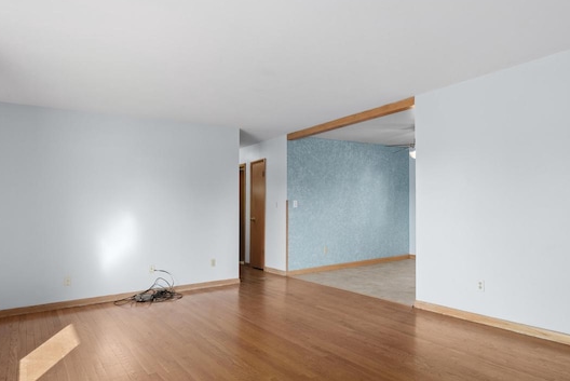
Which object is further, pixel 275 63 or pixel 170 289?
pixel 170 289

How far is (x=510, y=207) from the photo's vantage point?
12.1 ft

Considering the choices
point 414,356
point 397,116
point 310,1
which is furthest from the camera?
point 397,116

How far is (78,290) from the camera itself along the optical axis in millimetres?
5081

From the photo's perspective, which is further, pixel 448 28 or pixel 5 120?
pixel 5 120

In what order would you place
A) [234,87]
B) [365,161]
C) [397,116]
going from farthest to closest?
[365,161], [397,116], [234,87]

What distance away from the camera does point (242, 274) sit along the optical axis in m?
7.11

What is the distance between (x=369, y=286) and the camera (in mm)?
5843

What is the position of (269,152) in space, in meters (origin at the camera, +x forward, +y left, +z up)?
(7.53, 0.30, 0.73)

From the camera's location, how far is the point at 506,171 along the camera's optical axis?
12.2 feet

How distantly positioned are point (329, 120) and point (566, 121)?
3.19 m

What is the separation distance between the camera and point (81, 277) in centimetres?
511

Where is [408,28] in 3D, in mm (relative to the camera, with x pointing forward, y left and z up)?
(2859, -918, 1200)

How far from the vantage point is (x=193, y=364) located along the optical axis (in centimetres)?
299

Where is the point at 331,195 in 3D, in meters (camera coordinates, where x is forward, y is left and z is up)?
(7.49, -0.92, -0.11)

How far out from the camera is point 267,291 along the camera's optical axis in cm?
561

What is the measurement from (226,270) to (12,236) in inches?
114

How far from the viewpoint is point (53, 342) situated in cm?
358

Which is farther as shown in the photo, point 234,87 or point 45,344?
point 234,87

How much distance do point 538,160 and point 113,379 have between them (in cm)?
397

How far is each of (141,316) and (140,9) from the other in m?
3.27

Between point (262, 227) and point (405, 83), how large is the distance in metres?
4.27

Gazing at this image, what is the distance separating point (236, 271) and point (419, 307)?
3035 mm
